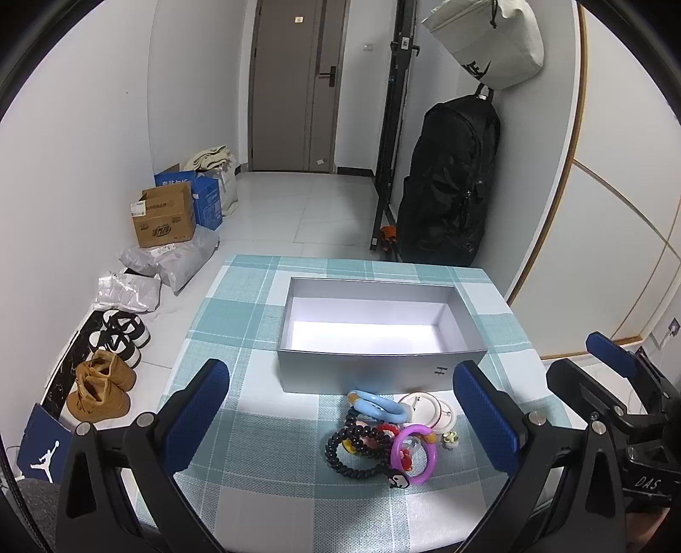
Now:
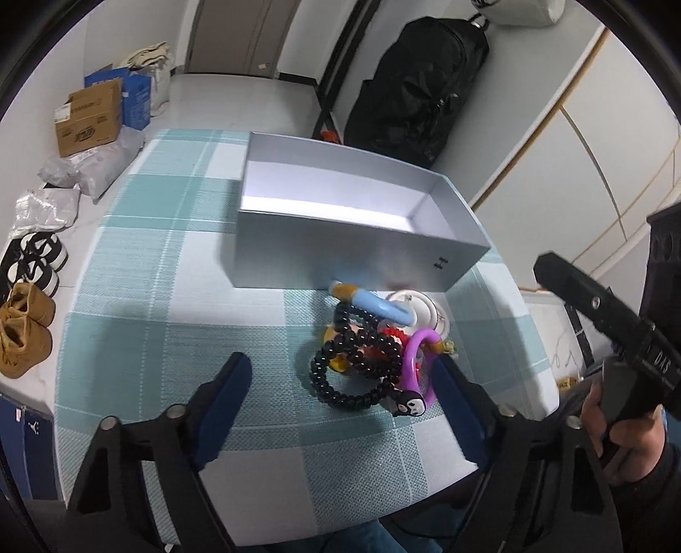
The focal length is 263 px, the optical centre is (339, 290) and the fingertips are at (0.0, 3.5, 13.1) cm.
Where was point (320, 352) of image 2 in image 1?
[331, 439]
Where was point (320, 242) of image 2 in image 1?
[340, 365]
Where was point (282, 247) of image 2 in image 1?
[314, 369]
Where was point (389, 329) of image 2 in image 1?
[382, 426]
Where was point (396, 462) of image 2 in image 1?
[386, 521]
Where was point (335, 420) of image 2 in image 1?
[343, 485]
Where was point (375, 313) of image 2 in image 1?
[371, 416]
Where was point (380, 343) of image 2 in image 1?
[374, 435]
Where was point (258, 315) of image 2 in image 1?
[299, 411]
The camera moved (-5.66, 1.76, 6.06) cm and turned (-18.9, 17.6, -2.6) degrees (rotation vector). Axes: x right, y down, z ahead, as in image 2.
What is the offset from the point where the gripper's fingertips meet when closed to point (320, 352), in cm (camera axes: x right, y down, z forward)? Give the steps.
In image 1: (331, 439)
Lens distortion: noticeable, but triangulation still works here
With the camera's turn undone = (331, 439) rotated by (18.9, -17.6, 2.6) degrees = (247, 342)
Shift in x = 247 − 320 = -73 px
Pixels from centre = 247 − 339 = -92 px
Depth = (focal length × move right − pixels from centre × move ahead) / shift = (263 × (-5.66) − (-92) × 6.06) / (-73) = (-1488.58 − (-557.52)) / (-73) = -931.06 / (-73) = 12.8 cm
Right of the camera = (x − centre x) × depth / focal length = (320 − 339) × 12.8 / 263 = -0.9 cm
Down from the camera = (y − centre y) × depth / focal length = (352 − 290) × 12.8 / 263 = 3.0 cm
Offset = (right, down, depth) − fingertips = (-0.9, 3.0, 12.8) − (0.0, 3.5, 13.1) = (-0.9, -0.5, -0.3) cm
Would closing now pinch that exact spot? yes
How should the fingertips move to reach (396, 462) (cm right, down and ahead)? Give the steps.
In image 1: (386, 521)
Lens distortion: noticeable, but triangulation still works here
With the camera's turn undone = (386, 521) rotated by (18.9, -17.6, 2.6) degrees = (296, 398)
Shift in x = 296 − 396 = -100 px
Pixels from centre = 296 − 339 = -43 px
Depth = (focal length × move right − pixels from centre × move ahead) / shift = (263 × (-5.66) − (-43) × 6.06) / (-100) = (-1488.58 − (-260.58)) / (-100) = -1228 / (-100) = 12.3 cm
Right of the camera ≈ 3.2 cm
Down from the camera ≈ 9.8 cm
Offset = (right, down, depth) − fingertips = (3.2, 9.8, 12.3) − (0.0, 3.5, 13.1) = (3.2, 6.3, -0.8) cm
Would closing now pinch that exact spot? no
